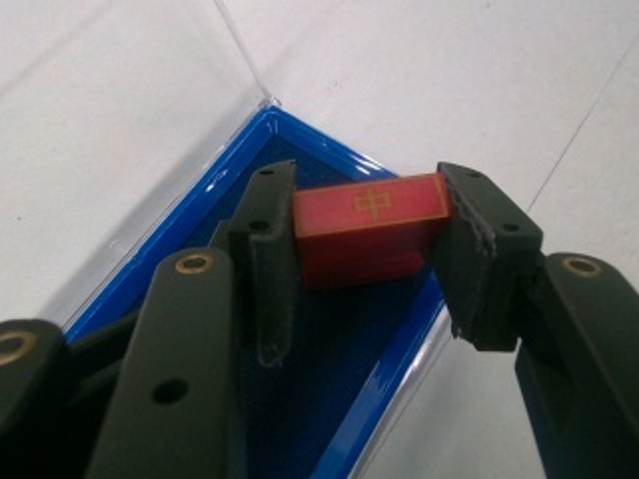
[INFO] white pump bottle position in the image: not found
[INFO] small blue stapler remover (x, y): no small blue stapler remover in view
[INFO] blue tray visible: yes
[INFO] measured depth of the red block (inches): 3.8
